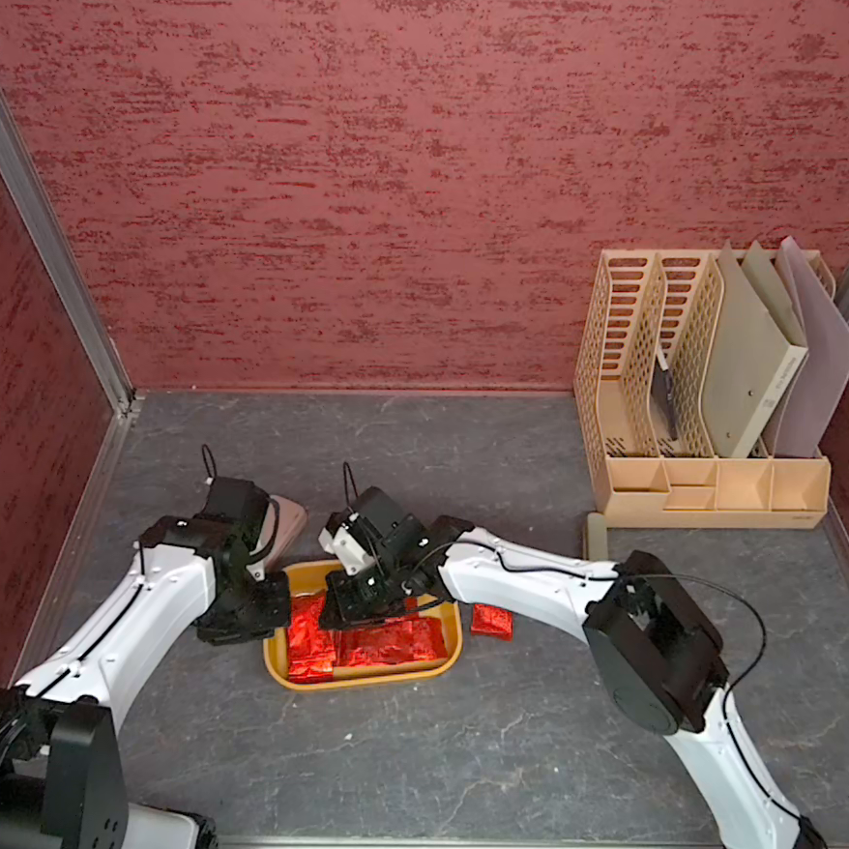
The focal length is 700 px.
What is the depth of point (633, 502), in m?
1.03
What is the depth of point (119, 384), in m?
1.23
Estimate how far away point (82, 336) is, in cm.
113.9
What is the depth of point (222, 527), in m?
0.64
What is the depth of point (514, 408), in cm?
122.0
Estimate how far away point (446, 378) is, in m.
1.25
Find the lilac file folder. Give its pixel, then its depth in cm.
(807, 419), 102.6 cm
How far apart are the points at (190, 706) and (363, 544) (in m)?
0.33
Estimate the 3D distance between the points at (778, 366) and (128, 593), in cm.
79.7
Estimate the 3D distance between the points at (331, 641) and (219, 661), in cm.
15.2
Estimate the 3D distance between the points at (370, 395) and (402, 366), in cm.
7.9
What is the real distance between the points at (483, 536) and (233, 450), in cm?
60.4
